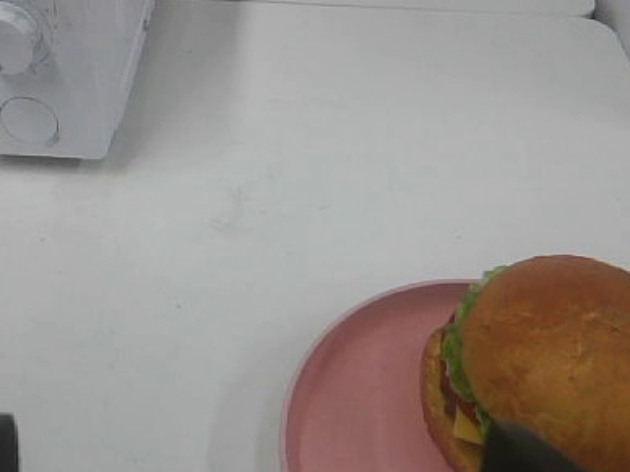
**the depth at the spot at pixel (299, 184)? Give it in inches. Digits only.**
21.2

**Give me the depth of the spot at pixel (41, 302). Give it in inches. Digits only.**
17.8

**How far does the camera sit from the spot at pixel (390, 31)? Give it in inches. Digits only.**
26.6

